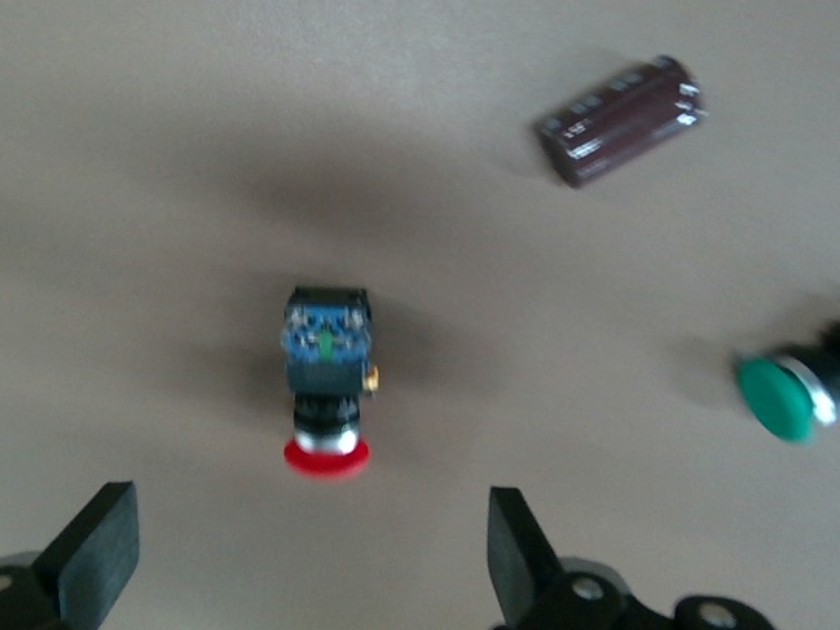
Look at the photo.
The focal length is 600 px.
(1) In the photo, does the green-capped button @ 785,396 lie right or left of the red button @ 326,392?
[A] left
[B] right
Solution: [B]
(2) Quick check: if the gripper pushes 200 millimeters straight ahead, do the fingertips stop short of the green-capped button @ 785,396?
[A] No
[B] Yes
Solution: [A]
